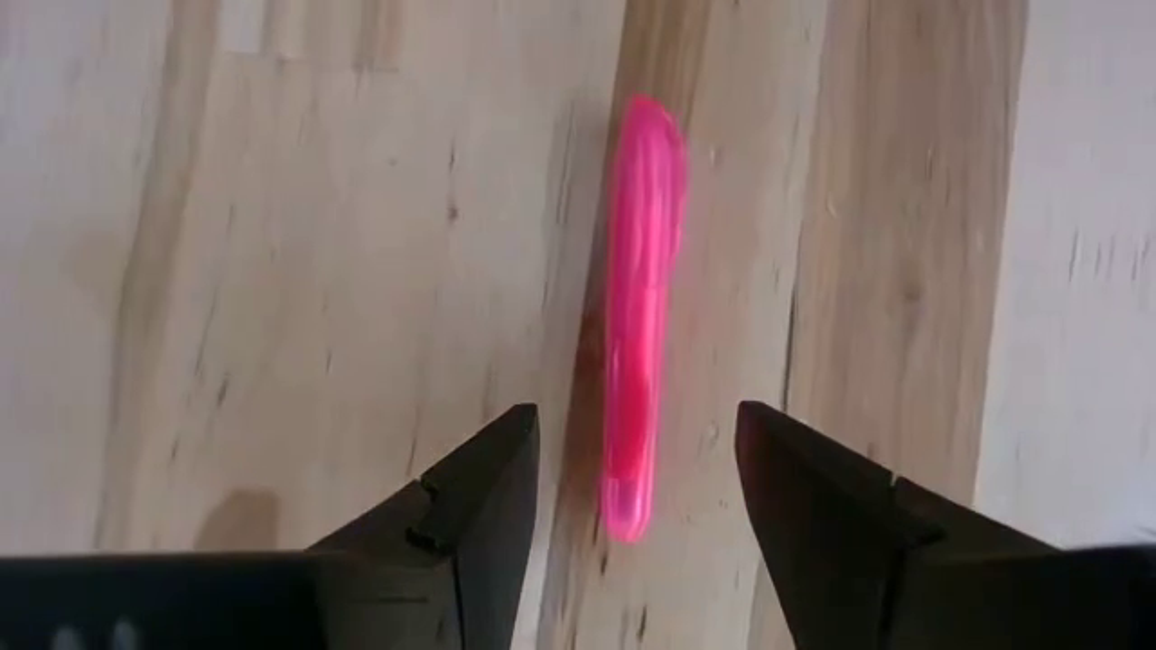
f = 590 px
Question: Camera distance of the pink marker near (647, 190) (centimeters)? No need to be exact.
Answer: The camera is 12 centimeters from the pink marker near (647, 190).

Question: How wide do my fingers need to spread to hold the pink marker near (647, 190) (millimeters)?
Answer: 12 millimeters wide.

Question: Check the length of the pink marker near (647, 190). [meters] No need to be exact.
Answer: Maybe 0.09 meters.

